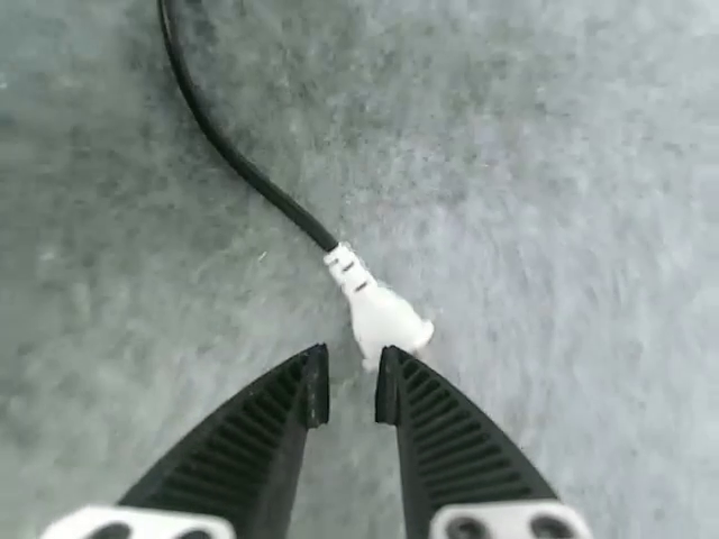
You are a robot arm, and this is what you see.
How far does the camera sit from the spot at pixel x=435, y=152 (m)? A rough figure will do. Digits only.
0.20

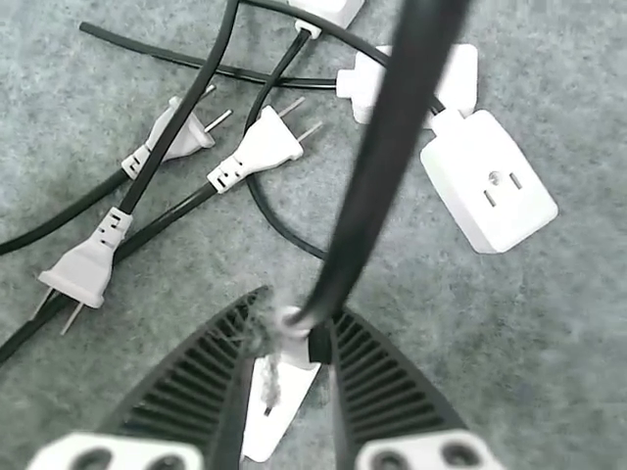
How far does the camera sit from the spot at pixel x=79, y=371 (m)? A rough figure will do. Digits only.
0.18

